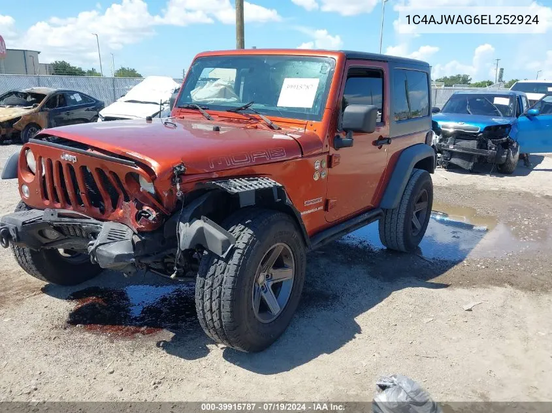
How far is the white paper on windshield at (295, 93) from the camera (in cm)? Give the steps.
Edge pixels: (276, 106), (319, 79)
True size ≈ 41.7 cm
Size in pixels = √((319 − 276)² + (106 − 79)²) = 51 px
Focal length ≈ 450 px
Depth = focal length × true size ÷ size in pixels = 450 × 41.7 ÷ 51 = 367.9 cm
